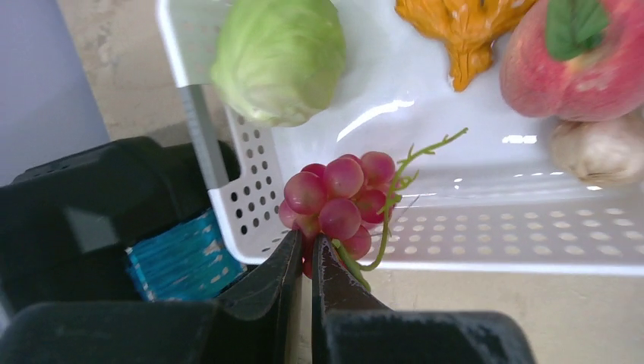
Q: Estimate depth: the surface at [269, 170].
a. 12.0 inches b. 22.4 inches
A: a.
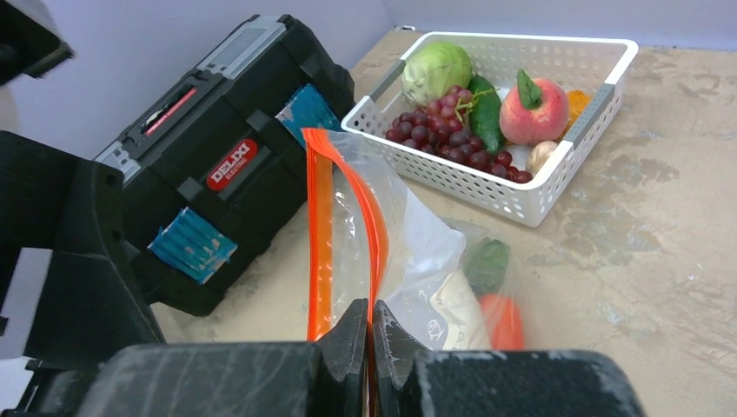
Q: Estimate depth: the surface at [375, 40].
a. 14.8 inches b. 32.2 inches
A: b.
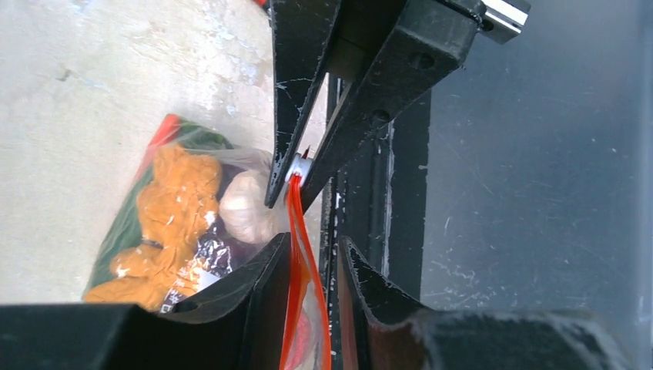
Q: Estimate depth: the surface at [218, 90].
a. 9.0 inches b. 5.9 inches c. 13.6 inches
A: c.
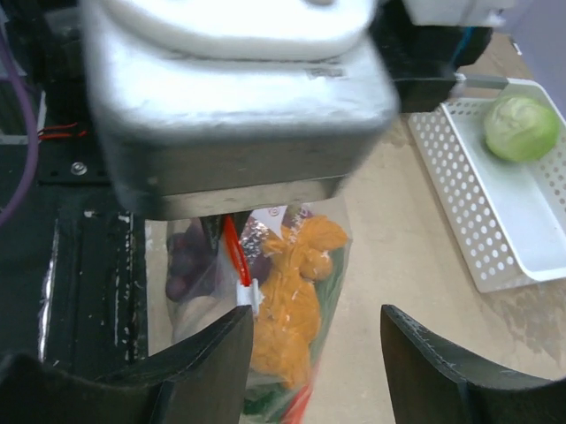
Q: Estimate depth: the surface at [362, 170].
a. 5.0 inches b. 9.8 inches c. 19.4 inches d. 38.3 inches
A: c.
